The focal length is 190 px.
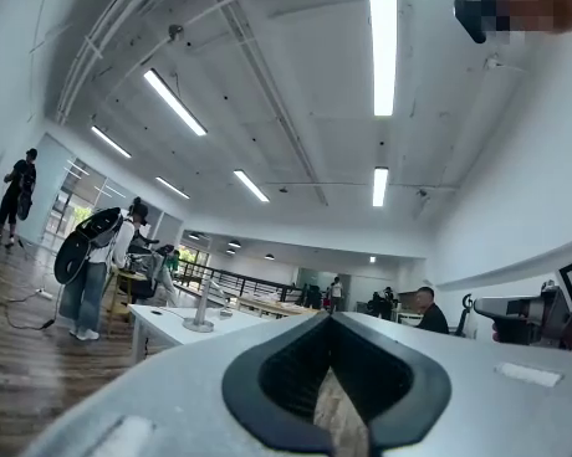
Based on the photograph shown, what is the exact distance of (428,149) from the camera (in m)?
2.191

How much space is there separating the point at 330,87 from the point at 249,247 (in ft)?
18.926

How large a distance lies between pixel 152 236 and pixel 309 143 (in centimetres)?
567.0

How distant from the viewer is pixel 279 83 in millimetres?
2153

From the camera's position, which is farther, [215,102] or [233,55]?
[215,102]

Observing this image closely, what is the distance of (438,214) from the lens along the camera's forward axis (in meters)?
3.285

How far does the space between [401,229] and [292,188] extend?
9.845ft

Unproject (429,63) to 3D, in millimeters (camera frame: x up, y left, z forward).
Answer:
(1728, -1386, 1156)

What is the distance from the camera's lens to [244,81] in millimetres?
2400

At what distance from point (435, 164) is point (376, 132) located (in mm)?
1198

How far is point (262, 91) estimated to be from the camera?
7.524 feet

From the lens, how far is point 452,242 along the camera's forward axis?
2.542m

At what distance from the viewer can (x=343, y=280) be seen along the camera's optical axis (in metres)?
6.143

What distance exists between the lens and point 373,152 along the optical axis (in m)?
2.777

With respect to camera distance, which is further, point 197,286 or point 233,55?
point 197,286

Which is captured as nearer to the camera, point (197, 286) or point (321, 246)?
point (321, 246)

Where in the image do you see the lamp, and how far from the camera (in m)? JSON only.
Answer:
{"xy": [197, 313], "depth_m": 0.841}

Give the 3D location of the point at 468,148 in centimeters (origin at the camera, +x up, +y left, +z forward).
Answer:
(108.0, -236.9, 163.2)
